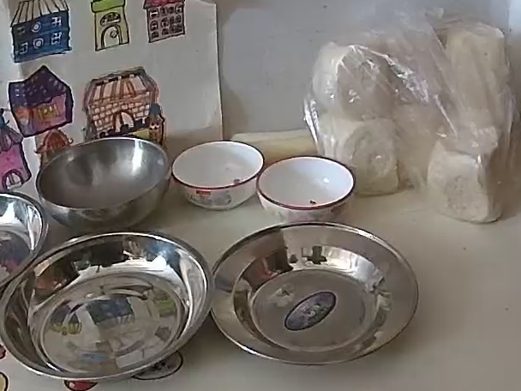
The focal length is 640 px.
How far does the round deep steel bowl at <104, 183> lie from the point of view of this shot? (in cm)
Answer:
The round deep steel bowl at <104, 183> sits about 61.0 cm away.
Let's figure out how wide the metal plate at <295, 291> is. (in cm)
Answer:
I'd put it at 15.9 cm.
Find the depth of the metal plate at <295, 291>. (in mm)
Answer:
Somewhere near 507 mm.
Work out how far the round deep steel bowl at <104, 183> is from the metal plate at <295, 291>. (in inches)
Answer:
Best guess: 8.7 in.
